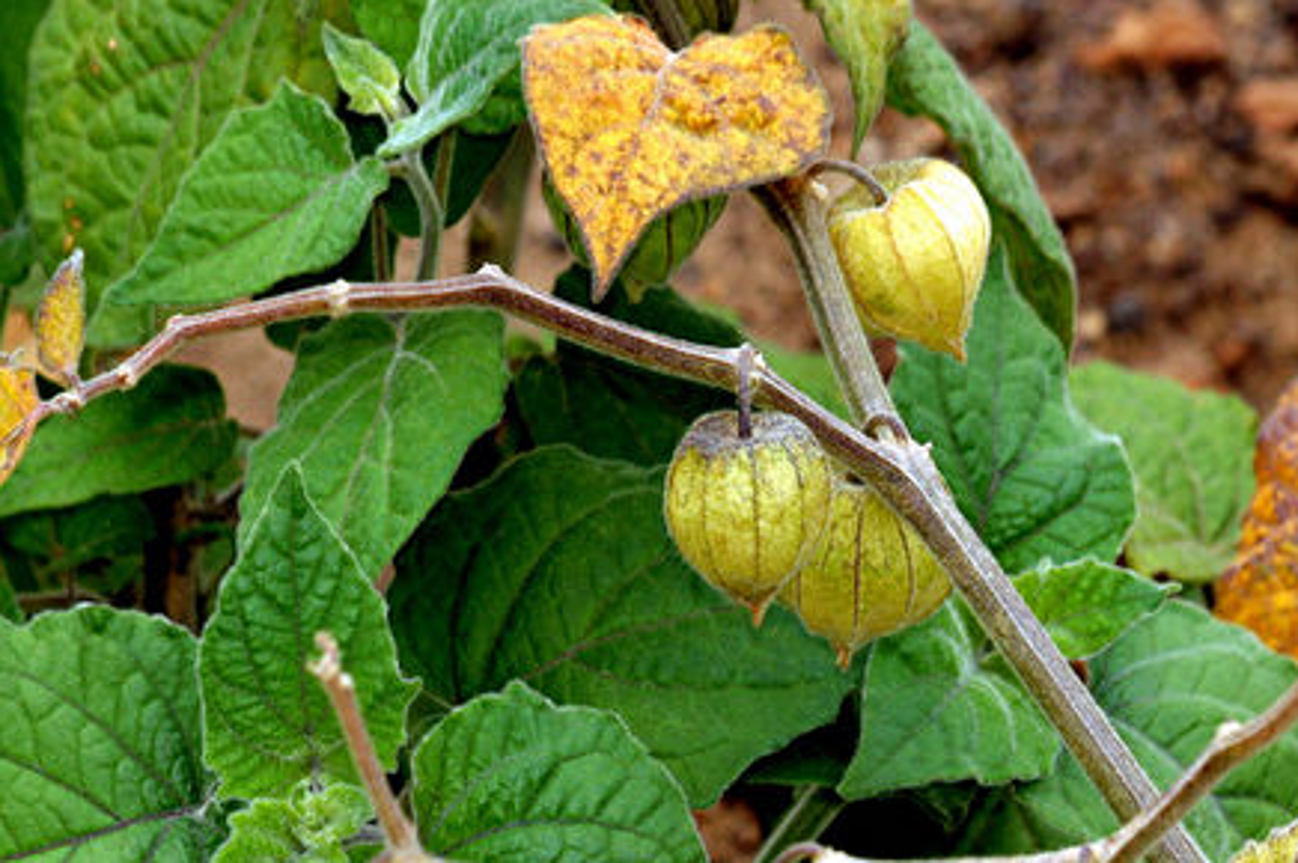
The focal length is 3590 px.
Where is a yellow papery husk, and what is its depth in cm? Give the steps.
Location: (915, 251)
Endpoints: (903, 162), (927, 346)
Size in pixels = sqrt((927 - 903)^2 + (346 - 162)^2) = 186 px
Real size: about 3.1 cm
Distance from the camera = focal length * real size / size in pixels = 3590 * 3.1 / 186 = 59.8 cm
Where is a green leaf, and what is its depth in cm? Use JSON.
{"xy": [1, 796], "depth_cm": 58.9}
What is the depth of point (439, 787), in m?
0.577
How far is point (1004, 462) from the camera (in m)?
0.670
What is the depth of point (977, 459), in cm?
67.1
